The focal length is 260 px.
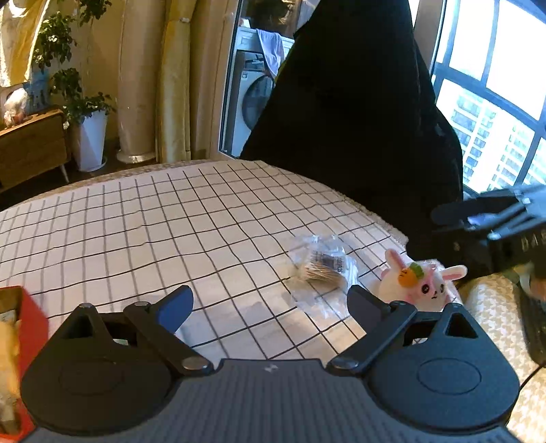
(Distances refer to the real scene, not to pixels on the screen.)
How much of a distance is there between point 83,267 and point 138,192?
0.701 ft

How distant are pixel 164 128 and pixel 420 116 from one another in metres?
1.384

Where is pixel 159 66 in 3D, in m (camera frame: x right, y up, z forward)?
(-0.682, 0.985, 1.239)

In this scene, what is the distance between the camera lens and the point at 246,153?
81.8 centimetres

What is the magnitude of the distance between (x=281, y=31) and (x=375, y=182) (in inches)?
68.65

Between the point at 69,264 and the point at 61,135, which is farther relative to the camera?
the point at 61,135

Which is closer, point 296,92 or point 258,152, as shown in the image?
point 296,92

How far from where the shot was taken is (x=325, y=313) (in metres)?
0.318

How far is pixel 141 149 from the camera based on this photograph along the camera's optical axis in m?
1.538

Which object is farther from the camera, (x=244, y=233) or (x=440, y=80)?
(x=440, y=80)

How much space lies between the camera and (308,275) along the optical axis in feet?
1.163

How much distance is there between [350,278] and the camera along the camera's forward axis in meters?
0.356

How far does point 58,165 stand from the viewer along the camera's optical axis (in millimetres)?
1156

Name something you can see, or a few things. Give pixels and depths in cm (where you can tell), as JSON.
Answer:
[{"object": "red box", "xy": [29, 323]}, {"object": "checked cloth", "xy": [170, 222], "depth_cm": 41.6}]

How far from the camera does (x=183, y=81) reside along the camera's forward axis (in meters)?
1.293

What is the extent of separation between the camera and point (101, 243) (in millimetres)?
343

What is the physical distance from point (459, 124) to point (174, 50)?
2434 mm

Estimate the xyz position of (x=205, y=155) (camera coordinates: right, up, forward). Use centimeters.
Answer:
(-44.3, 48.5, 167.7)
